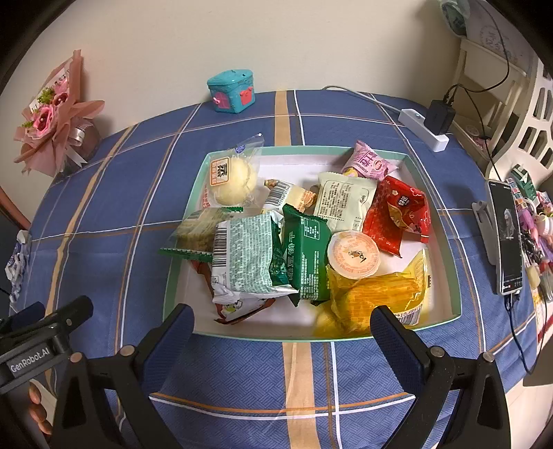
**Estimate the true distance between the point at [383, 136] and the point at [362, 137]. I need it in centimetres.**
4.7

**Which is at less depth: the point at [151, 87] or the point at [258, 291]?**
point at [258, 291]

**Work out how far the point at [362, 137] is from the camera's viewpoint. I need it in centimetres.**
31.3

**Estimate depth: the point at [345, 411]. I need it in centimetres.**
14.1

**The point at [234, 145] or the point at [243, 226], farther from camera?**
point at [234, 145]

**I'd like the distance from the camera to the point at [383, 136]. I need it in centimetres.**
31.5

